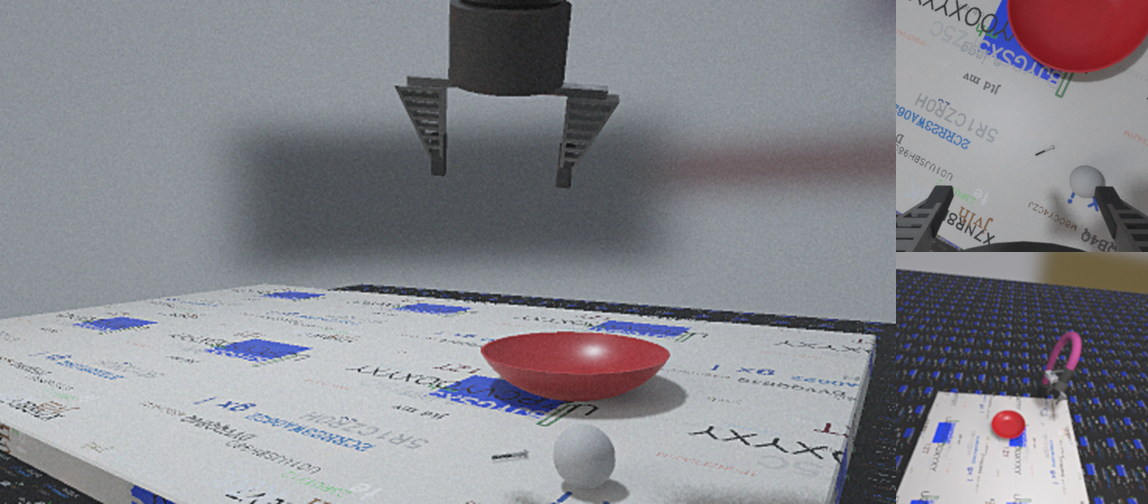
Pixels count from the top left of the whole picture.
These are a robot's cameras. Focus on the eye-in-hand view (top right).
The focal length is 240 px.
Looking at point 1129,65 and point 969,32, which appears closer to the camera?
point 1129,65

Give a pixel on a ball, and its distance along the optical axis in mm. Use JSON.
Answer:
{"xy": [1085, 181], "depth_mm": 276}

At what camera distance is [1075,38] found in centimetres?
32.8

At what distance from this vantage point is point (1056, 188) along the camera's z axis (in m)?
0.318

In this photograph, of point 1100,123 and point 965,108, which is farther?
point 965,108

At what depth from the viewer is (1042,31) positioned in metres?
0.334

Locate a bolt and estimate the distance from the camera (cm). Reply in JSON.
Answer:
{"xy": [1045, 150], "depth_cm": 32.0}

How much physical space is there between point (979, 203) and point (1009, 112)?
134 mm

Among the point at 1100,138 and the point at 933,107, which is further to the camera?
the point at 933,107

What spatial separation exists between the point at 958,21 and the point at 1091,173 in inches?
11.28

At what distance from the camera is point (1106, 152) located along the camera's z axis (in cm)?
31.3

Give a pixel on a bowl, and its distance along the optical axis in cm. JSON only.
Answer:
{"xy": [1081, 24], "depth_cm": 32.9}

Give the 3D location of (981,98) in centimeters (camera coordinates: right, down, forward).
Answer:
(-5.7, -4.0, 34.3)

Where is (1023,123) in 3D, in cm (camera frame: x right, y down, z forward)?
(0.2, -0.3, 33.2)

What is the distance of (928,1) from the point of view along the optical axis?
14.50 inches

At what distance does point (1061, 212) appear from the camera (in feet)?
1.033

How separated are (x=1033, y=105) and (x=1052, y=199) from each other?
0.429 feet

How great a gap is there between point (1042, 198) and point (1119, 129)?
13.7 centimetres

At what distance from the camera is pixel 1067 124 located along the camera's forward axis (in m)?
0.323

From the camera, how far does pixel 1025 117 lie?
1.090 ft
